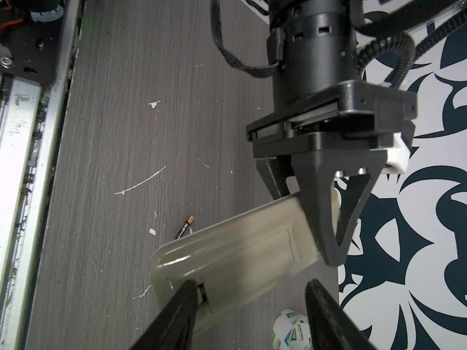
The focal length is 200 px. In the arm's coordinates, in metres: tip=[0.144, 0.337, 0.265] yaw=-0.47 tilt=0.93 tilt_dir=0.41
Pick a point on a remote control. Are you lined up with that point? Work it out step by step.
Remote control: at (237, 257)
Spot straight below the gripper: (235, 283)
Error right in the image ≈ 0.000 m
Error up in the image ≈ 0.011 m
Image right, in the arm's axes = (cos(yaw), sin(yaw)) = (cos(-0.47), sin(-0.47)) = (0.892, -0.453)
Image up, in the arm's axes = (-sin(yaw), cos(yaw)) = (0.453, 0.892)
Move = error right * image right + error up * image up = 0.000 * (0.892, -0.453) + 0.011 * (0.453, 0.892) = (0.005, 0.010) m
New position = tip + move = (0.144, 0.337) + (0.005, 0.010) = (0.149, 0.347) m
Length of the move = sqrt(0.005^2 + 0.010^2) = 0.011 m
Lined up (within 0.02 m)? 0.011 < 0.02, so yes
